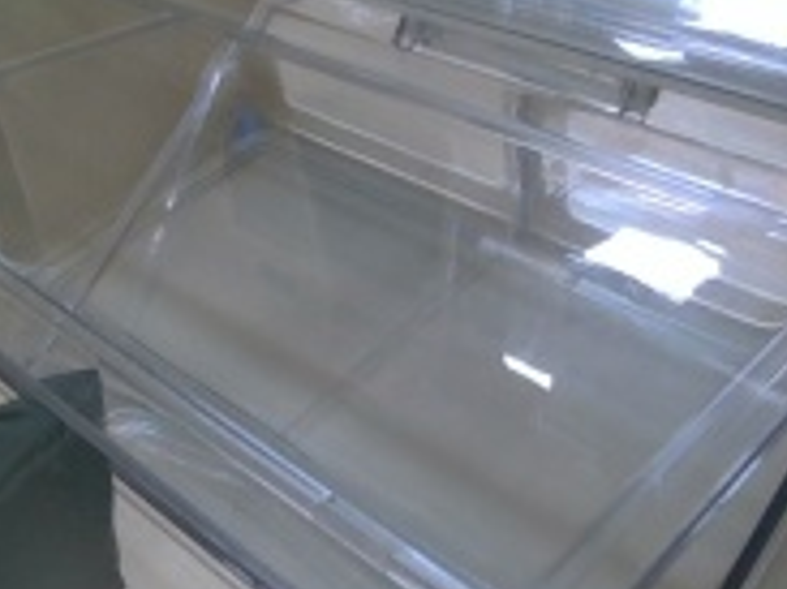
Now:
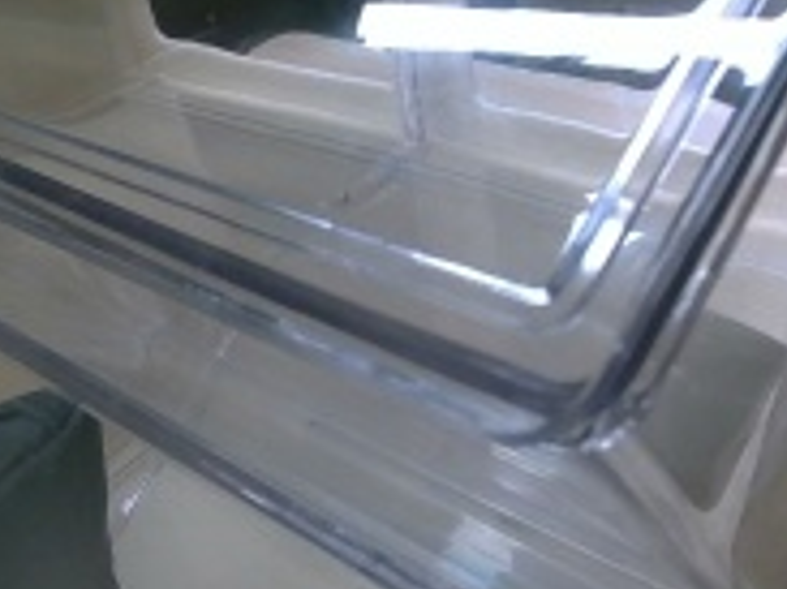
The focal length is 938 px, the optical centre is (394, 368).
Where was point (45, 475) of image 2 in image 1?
on the gripper
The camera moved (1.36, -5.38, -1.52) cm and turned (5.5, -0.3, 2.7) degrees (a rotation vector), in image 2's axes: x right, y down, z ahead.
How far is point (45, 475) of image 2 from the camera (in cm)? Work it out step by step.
Match in image 1: it moves with the camera, so can't triangulate
Depth ≈ 8.4 cm
